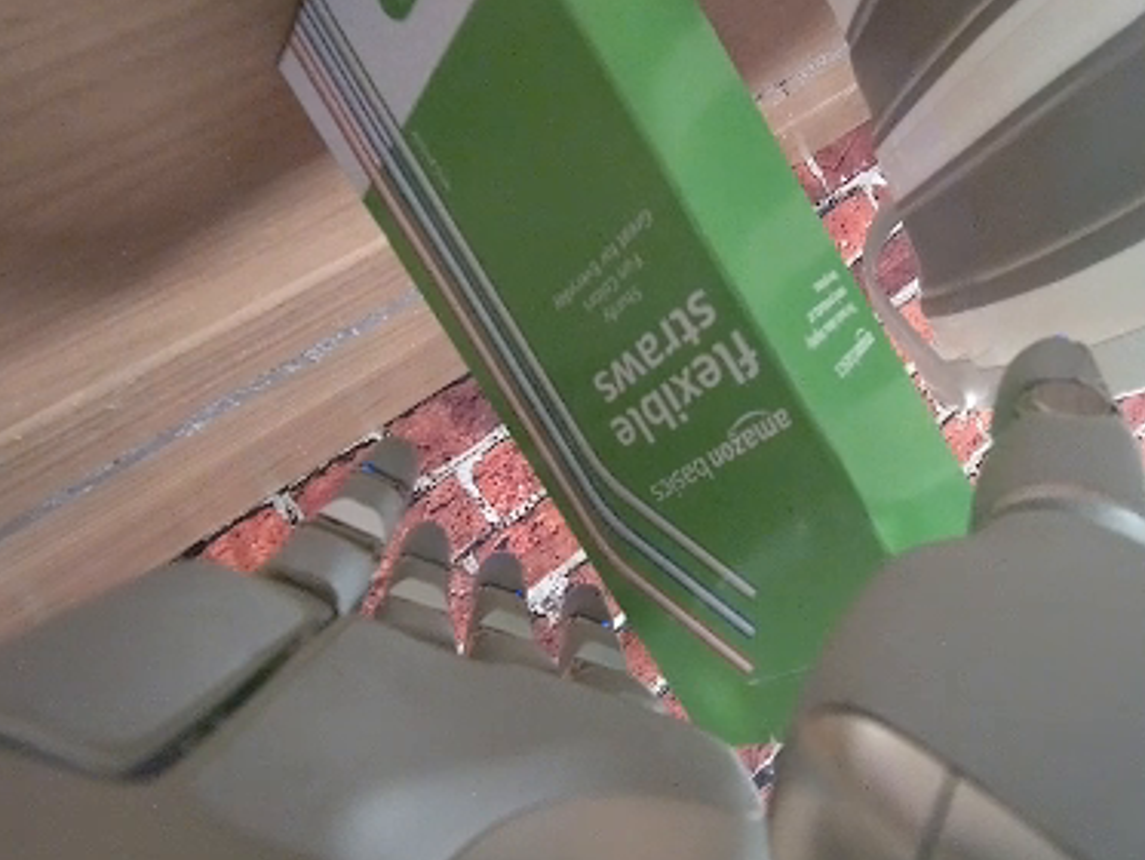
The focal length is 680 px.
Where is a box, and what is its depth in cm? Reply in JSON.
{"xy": [661, 320], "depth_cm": 14.1}
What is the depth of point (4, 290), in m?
0.176
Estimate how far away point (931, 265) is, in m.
0.317
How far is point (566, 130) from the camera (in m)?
0.135
